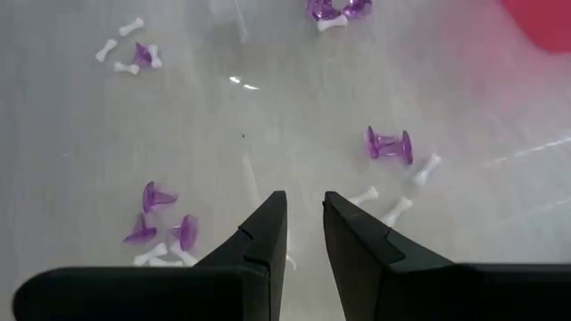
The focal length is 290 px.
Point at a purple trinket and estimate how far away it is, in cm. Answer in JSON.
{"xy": [387, 142], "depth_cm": 20.6}
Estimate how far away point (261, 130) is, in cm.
22.4
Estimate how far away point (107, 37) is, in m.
0.282
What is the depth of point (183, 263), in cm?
20.0
